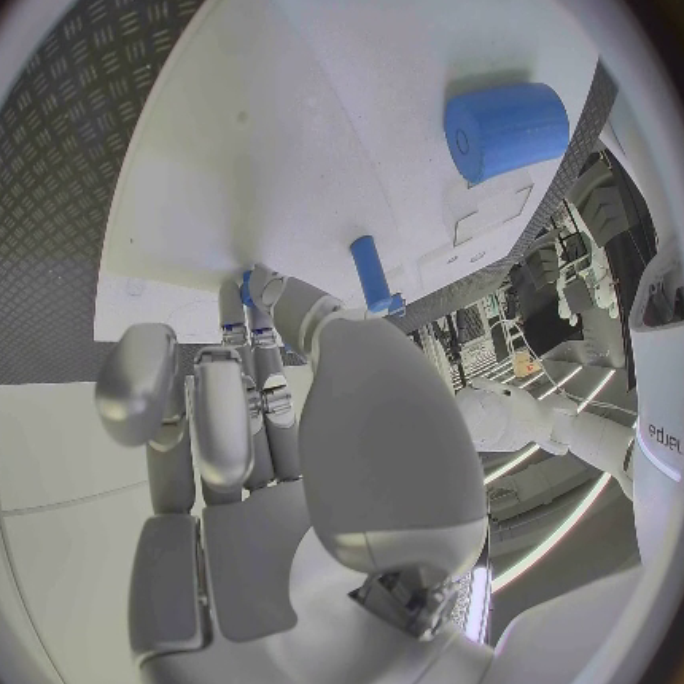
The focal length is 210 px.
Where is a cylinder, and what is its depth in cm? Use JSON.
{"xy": [371, 274], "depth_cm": 12.4}
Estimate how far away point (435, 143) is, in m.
0.082
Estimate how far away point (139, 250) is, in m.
0.085
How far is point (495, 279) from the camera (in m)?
0.388
